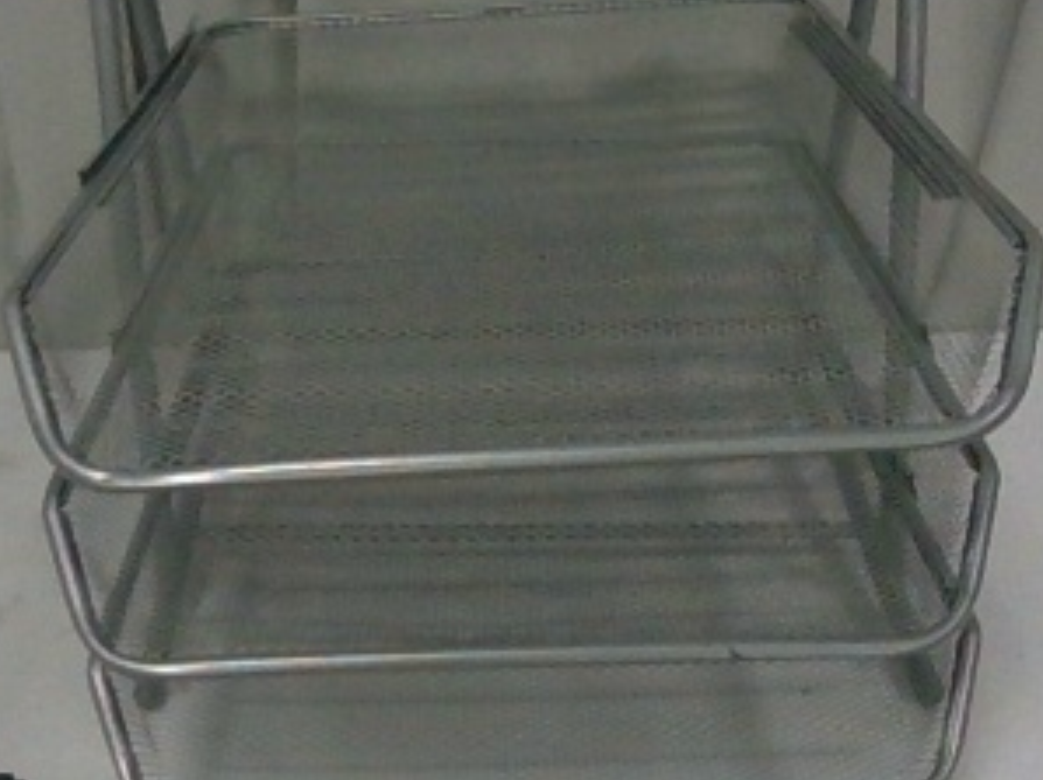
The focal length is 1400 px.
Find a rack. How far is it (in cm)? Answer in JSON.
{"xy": [684, 522], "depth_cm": 57.8}
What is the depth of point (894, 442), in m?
0.332
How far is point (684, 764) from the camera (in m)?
0.466
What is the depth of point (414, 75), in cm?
64.9
